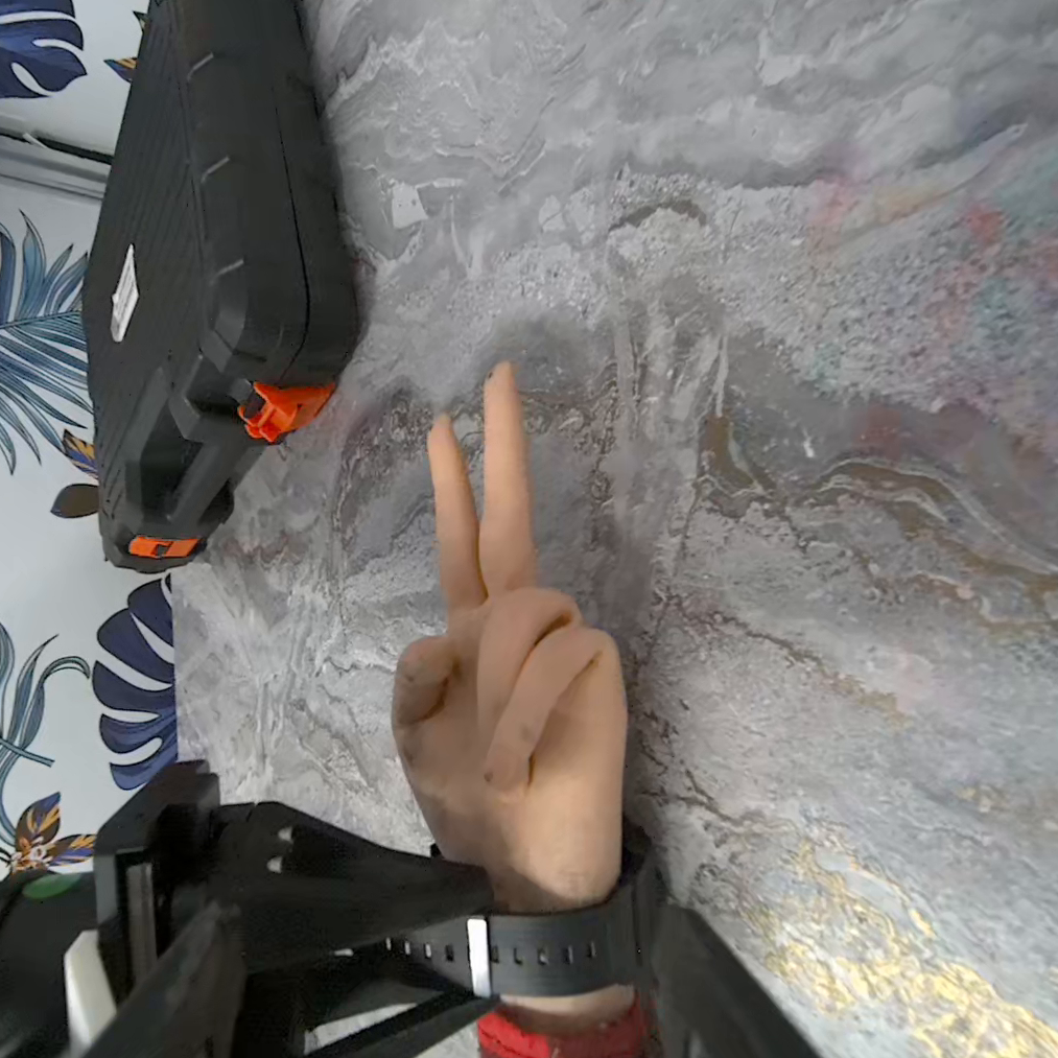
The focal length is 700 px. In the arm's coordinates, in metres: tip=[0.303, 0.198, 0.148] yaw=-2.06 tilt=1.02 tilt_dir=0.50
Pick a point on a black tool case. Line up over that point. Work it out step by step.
Black tool case: pixel (220, 294)
Where the gripper would land: (900, 779)
Gap right in the image: about -0.272 m
Gap up in the image: about 0.176 m
Image right, in the arm's axes = (cos(yaw), sin(yaw)) = (cos(-2.06), sin(-2.06)) = (-0.470, -0.883)
Image up, in the arm's axes = (-sin(yaw), cos(yaw)) = (0.883, -0.470)
Move = gap right * image right + gap up * image up = -0.272 * (-0.470, -0.883) + 0.176 * (0.883, -0.470) = (0.283, 0.157) m
Target = tip + move = (0.303, 0.198) + (0.283, 0.157) = (0.586, 0.355) m
Length of the move = sqrt(0.283^2 + 0.157^2) = 0.324 m
Lined up before the move (within 0.02 m)? 0.324 >= 0.02, so no
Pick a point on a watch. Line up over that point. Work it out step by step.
Watch: pixel (575, 950)
Where the gripper would land: (900, 779)
Gap right in the image: about -0.064 m
Gap up in the image: about -0.051 m
Image right, in the arm's axes = (cos(yaw), sin(yaw)) = (cos(-2.06), sin(-2.06)) = (-0.470, -0.883)
Image up, in the arm's axes = (-sin(yaw), cos(yaw)) = (0.883, -0.470)
Move = gap right * image right + gap up * image up = -0.064 * (-0.470, -0.883) + (-0.051) * (0.883, -0.470) = (-0.015, 0.080) m
Target = tip + move = (0.303, 0.198) + (-0.015, 0.080) = (0.288, 0.278) m
Length of the move = sqrt((-0.015)^2 + 0.080^2) = 0.081 m
Lined up before the move (within 0.02 m)? 0.081 >= 0.02, so no
